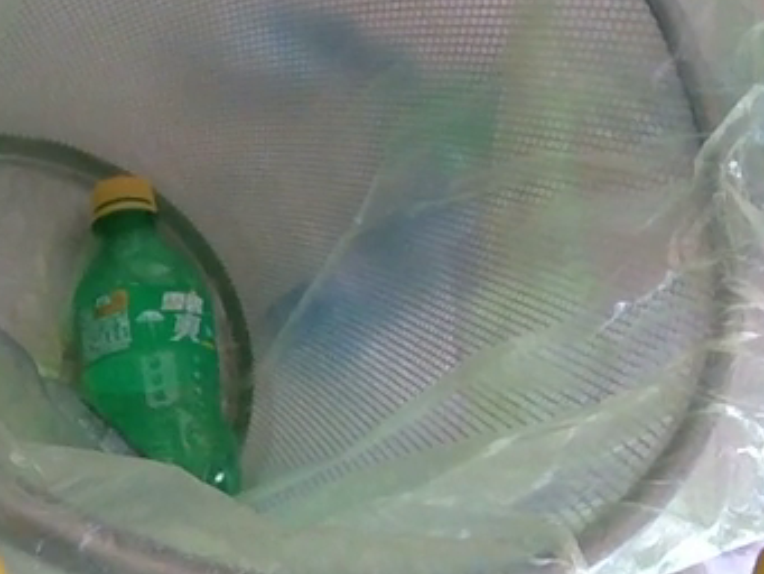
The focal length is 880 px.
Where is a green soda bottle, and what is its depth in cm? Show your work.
Position in the image: (142, 297)
Endpoints: (80, 352), (213, 327)
Span in pixels = √((213 - 80)² + (352 - 327)²) = 135 px
Actual span ≈ 5.9 cm
Depth = focal length × actual span / span in pixels = 880 × 5.9 / 135 = 38.5 cm
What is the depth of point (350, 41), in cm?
34.5
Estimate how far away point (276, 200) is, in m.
0.417
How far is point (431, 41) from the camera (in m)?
0.327
